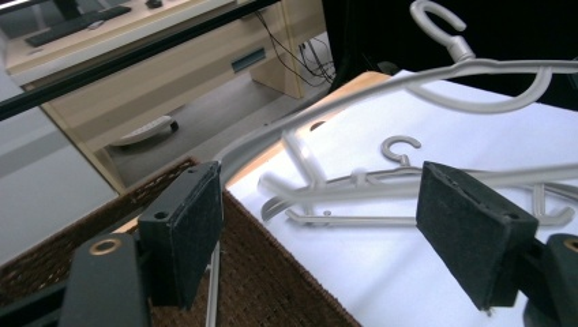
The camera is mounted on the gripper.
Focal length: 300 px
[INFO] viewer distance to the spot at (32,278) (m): 0.332
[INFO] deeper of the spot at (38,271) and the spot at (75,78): spot at (75,78)
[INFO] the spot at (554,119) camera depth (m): 0.466
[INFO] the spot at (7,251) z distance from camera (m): 1.210
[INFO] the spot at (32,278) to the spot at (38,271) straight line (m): 0.010
